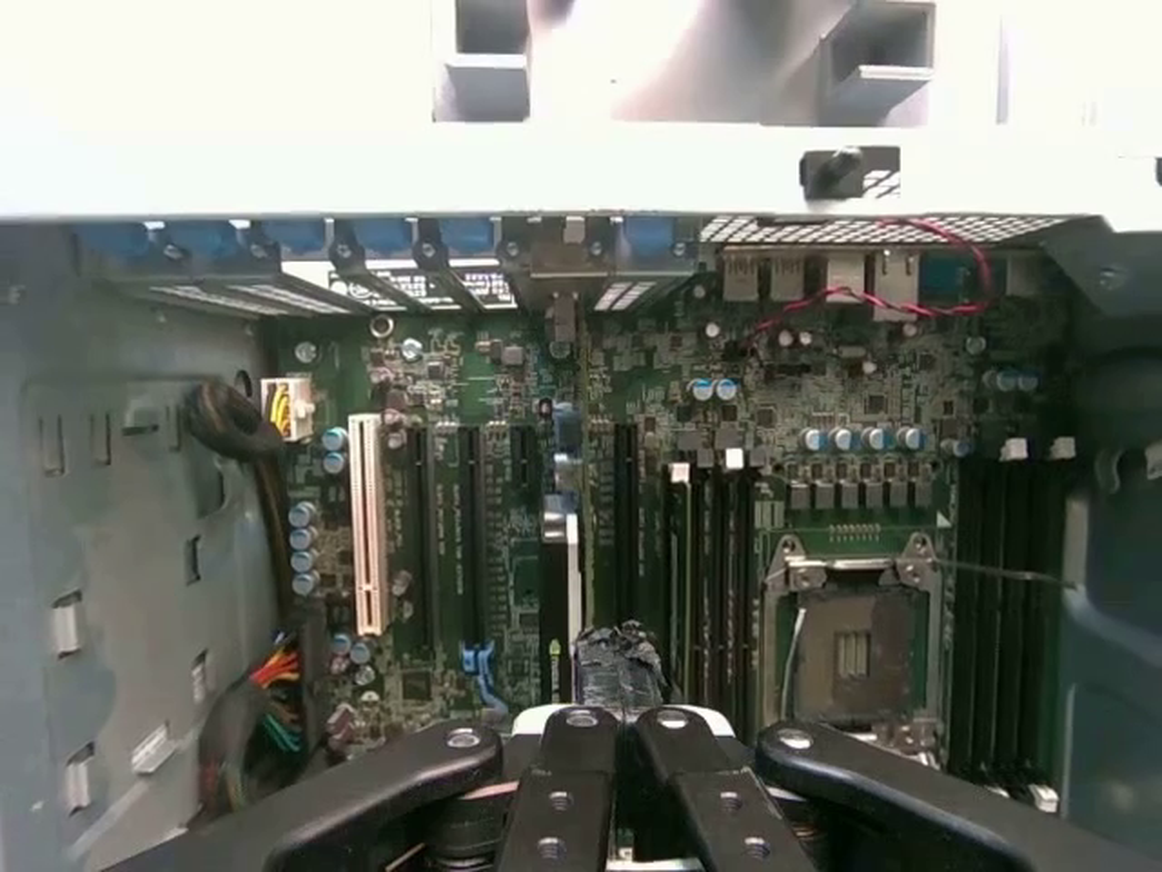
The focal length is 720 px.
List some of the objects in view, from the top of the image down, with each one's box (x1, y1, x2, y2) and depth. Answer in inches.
green computer motherboard: [271, 276, 1068, 756], 11.6 in
blue capacitor: [688, 378, 715, 401], 11.0 in
black cable bundle: [183, 382, 292, 623], 8.7 in
white PCI slot: [349, 414, 390, 636], 10.8 in
blue capacitor: [321, 427, 349, 452], 10.9 in
blue capacitor: [861, 427, 890, 452], 11.2 in
blue capacitor: [897, 427, 924, 451], 11.3 in
blue capacitor: [799, 427, 826, 452], 11.2 in
blue capacitor: [830, 427, 857, 452], 11.2 in
blue capacitor: [287, 501, 318, 529], 11.0 in
blue capacitor: [289, 527, 318, 550], 11.0 in
blue capacitor: [290, 550, 318, 572], 11.0 in
blue capacitor: [292, 570, 320, 596], 11.1 in
blue capacitor: [349, 639, 372, 665], 11.2 in
blue plastic clip: [461, 641, 508, 716], 11.3 in

